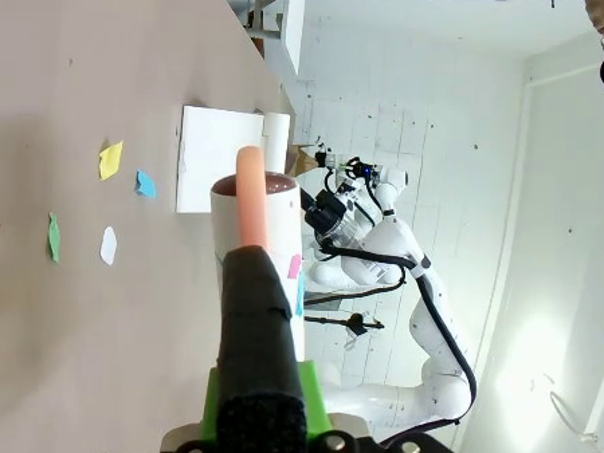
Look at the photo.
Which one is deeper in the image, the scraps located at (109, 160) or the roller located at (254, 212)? scraps
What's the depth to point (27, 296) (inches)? 8.2
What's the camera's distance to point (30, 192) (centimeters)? 20.4
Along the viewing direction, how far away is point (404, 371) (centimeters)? 406.7
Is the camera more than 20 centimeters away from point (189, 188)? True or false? true
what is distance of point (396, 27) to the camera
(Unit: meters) 3.972
